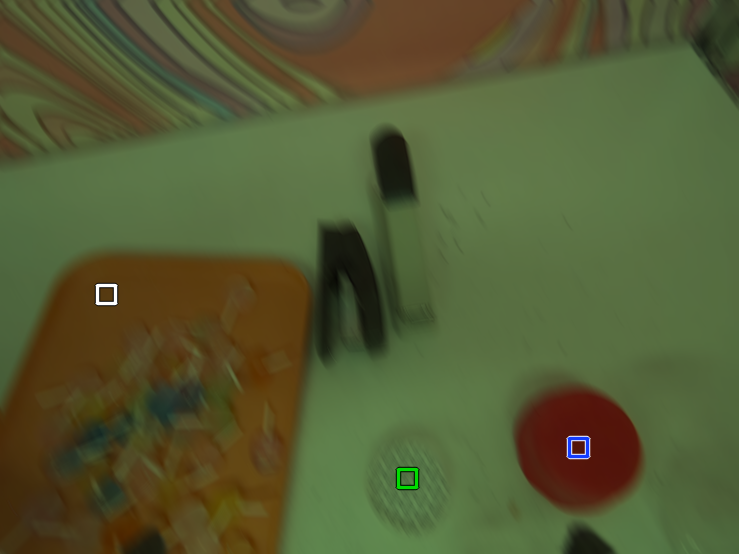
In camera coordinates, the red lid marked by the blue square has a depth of 256 mm.
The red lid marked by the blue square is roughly 73 mm across.
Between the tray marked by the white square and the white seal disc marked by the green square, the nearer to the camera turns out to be the white seal disc.
